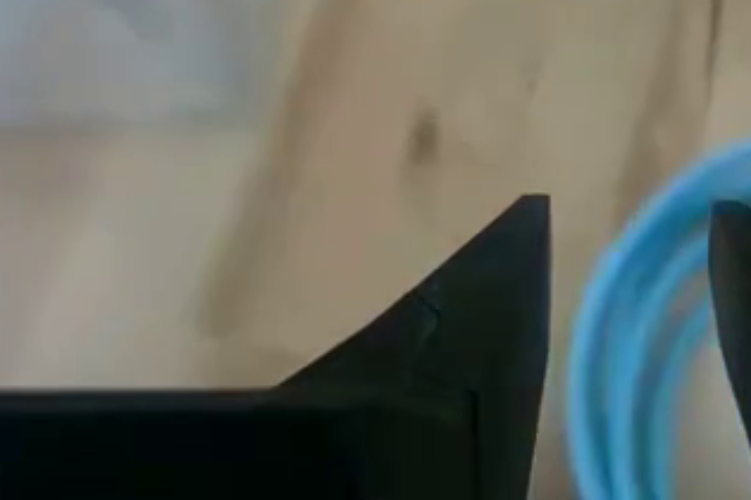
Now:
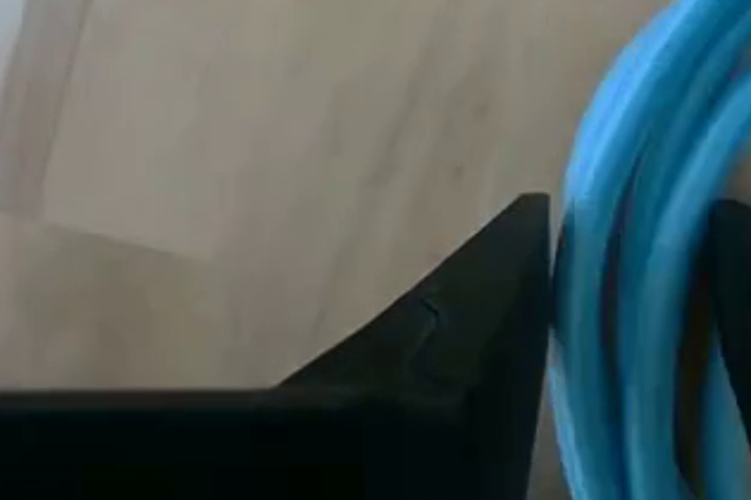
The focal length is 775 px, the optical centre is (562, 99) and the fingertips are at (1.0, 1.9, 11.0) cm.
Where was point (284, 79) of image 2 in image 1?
[388, 253]
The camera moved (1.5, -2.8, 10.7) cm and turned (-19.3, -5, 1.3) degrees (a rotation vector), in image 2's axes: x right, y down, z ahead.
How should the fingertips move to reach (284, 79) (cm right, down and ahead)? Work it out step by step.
In image 1: (388, 253)
Lens distortion: small
With the camera's turn undone = (388, 253) rotated by (19.3, 5, -1.3) degrees = (460, -8)
Parallax in x = 460 − 284 = 176 px
Pixels from centre = 460 − 562 = -102 px
Depth = (focal length × move right − pixels from centre × move ahead) ÷ parallax = (775 × 1.5 − (-102) × 10.7) ÷ 176 = (1162.5 − (-1091.4)) ÷ 176 = 2253.9 ÷ 176 = 12.8 cm
Right of the camera = (x − centre x) × depth ÷ focal length = (284 − 562) × 12.8 ÷ 775 = -4.6 cm
Down from the camera = (y − centre y) × depth ÷ focal length = (79 − 99) × 12.8 ÷ 775 = -0.3 cm
From the fingertips = (right, down, depth) − fingertips = (-4.6, -0.3, 12.8) − (1.0, 1.9, 11.0) = (-5.6, -2.2, 1.8) cm
Between the fingers? no
